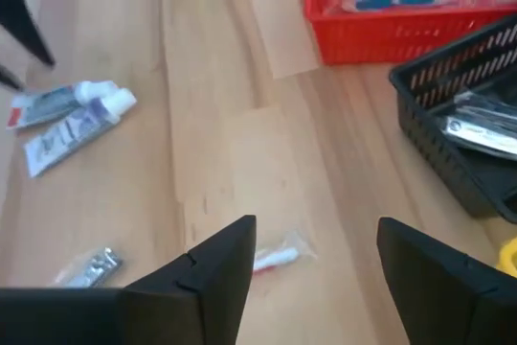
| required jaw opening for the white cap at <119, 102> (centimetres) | 2.4 |
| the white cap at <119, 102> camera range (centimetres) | 25.3 |
